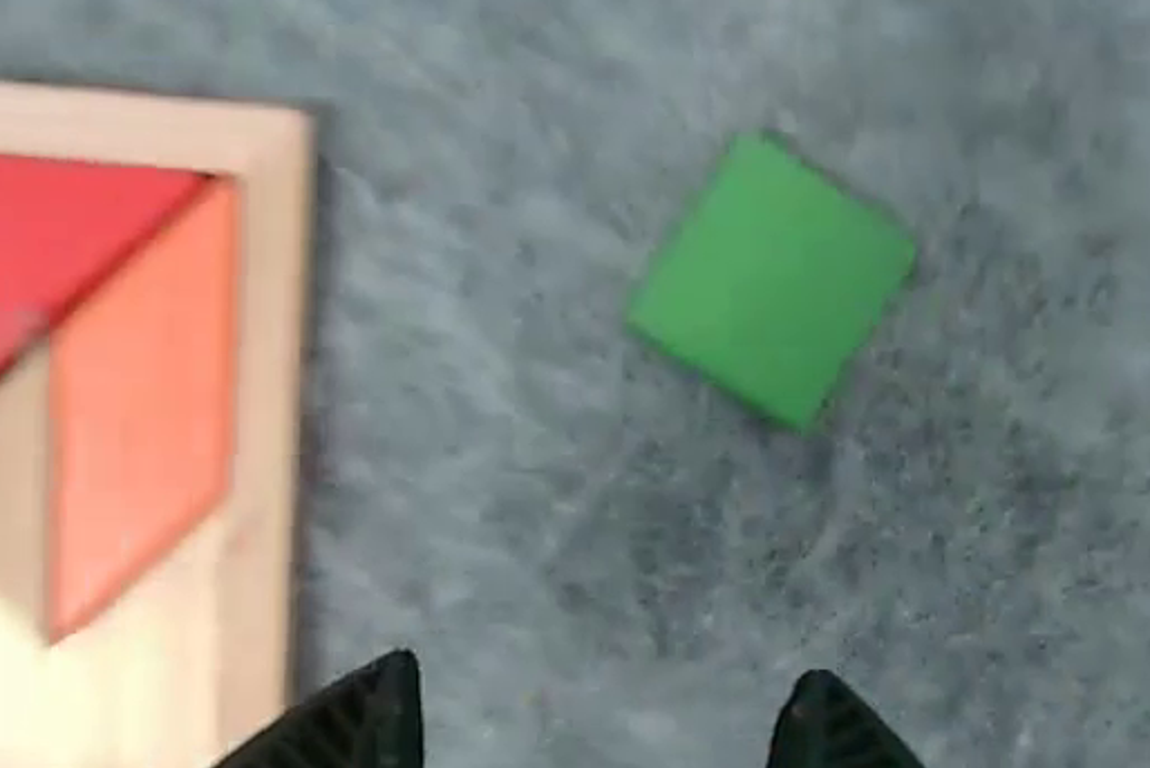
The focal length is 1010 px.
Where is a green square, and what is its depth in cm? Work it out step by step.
Pixel: (770, 285)
Edge pixels: (711, 377), (833, 187)
Span in pixels = √((833 - 711)² + (377 - 187)²) = 226 px
Physical span ≈ 3.6 cm
Depth = focal length · physical span / span in pixels = 1010 · 3.6 / 226 = 16.1 cm
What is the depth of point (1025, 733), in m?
0.188
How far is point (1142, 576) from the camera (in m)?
0.187
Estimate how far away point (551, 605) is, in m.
0.178
